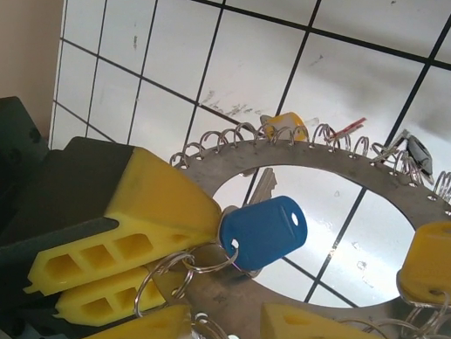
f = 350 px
Input: Claim one: the blue key at (263,231) sits left of the yellow key at (445,261). Claim two: the blue key at (263,231) sits right of the yellow key at (445,261). Which claim is false, the first claim or the second claim?
Output: the second claim
Input: Which way would a fan aimed from the yellow key at (445,261) at the blue key at (263,231) push the air, right or left as seen by the camera?
Output: left
